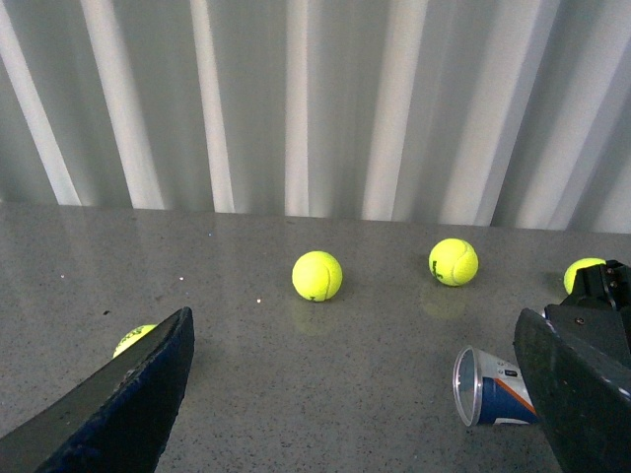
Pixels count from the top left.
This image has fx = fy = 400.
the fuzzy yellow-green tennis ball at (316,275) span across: 2.6 inches
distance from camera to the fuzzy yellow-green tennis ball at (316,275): 20.1 inches
